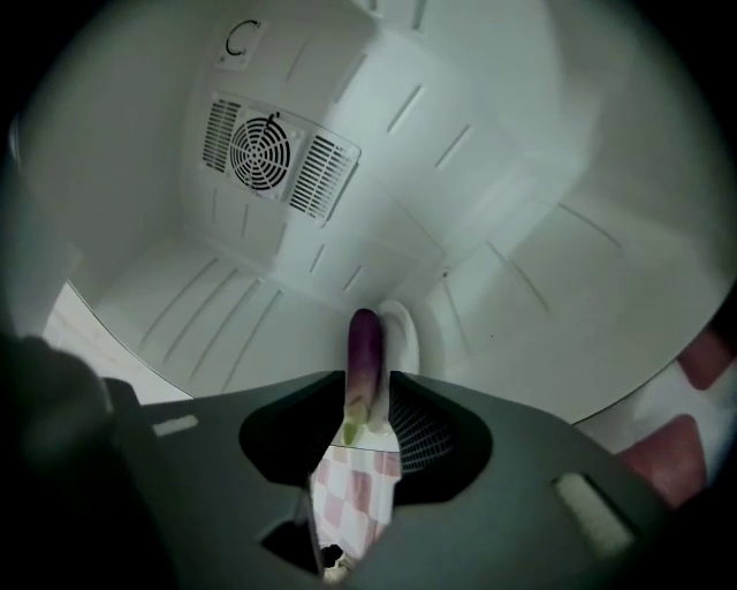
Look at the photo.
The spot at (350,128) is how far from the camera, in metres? 0.139 meters.
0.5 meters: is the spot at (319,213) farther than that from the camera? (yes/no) No.
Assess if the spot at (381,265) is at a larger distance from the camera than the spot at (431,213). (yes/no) Yes.
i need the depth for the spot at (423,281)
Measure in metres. 0.233 meters.
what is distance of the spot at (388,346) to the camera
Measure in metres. 0.236 meters.
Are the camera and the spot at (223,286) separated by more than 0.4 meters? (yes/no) No.
